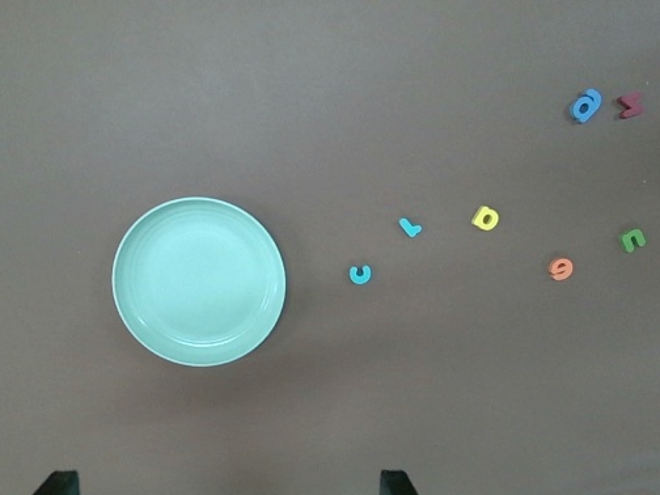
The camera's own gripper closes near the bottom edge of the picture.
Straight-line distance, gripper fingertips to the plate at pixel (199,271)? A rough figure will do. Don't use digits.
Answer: Forty-five centimetres
